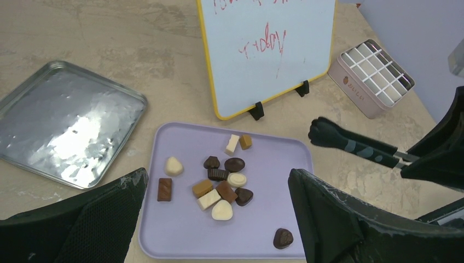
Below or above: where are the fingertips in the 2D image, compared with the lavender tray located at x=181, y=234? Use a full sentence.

The fingertips appear above the lavender tray located at x=181, y=234 in the 2D image.

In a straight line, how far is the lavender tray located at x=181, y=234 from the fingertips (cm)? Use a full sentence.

Measured at the fingertips, my distance to the lavender tray located at x=181, y=234 is 25.4 centimeters.

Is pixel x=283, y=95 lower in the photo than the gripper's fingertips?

No.

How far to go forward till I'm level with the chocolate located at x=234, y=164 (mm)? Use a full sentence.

The forward distance from the fingertips along the approach axis to the chocolate located at x=234, y=164 is 156 millimeters.

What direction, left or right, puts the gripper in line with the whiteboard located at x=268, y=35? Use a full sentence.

Relative to the gripper, the whiteboard located at x=268, y=35 is on the right.

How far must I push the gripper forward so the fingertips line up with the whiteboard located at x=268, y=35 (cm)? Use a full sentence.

Measured along the approach axis, the fingertips are short of the whiteboard located at x=268, y=35 by 34.1 centimeters.

